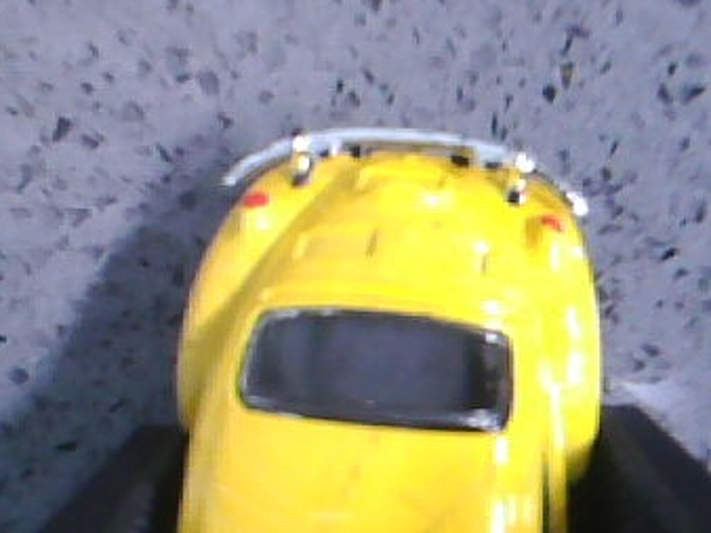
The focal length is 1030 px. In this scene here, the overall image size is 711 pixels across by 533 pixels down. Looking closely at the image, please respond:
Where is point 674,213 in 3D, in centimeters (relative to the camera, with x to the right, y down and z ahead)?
(4.5, -0.7, 14.3)

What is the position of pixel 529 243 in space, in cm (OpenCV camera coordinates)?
(1.8, -0.2, 10.5)

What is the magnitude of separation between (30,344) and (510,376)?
0.085m

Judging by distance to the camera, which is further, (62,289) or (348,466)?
(62,289)

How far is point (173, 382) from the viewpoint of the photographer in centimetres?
15.2

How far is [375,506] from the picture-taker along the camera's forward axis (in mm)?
90

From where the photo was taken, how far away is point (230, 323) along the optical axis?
0.341 ft

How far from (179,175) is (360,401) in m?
0.068

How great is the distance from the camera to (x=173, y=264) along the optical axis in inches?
5.96

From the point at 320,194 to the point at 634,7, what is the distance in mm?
62

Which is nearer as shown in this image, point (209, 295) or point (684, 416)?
point (209, 295)

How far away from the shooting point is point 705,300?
0.471 ft

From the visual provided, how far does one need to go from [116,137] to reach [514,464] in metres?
0.085

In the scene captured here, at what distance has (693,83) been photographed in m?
0.142

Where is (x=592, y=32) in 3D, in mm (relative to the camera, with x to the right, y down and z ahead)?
(34, -33, 143)

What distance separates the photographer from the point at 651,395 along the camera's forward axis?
0.145m

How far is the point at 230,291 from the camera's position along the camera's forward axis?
0.106 m

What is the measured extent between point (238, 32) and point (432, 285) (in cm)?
6.7

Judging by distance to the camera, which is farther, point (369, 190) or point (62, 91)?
point (62, 91)

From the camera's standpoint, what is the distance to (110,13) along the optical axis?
151 mm
